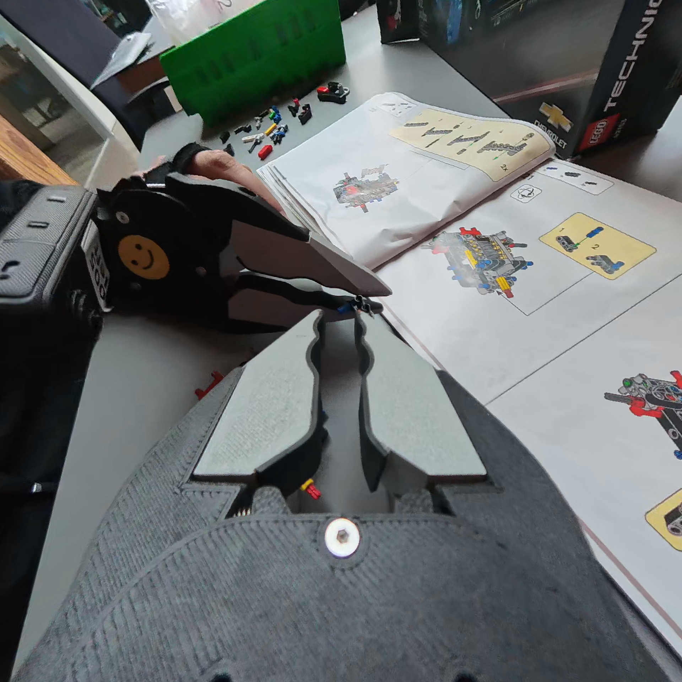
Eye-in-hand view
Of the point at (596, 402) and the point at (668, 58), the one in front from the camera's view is the point at (596, 402).
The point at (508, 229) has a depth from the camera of 21.1 cm.
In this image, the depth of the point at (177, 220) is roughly 14.5 cm.
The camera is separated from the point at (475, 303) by 19.1 cm.
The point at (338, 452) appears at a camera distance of 17.5 cm.
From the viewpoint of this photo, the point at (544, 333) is 16.9 cm away.
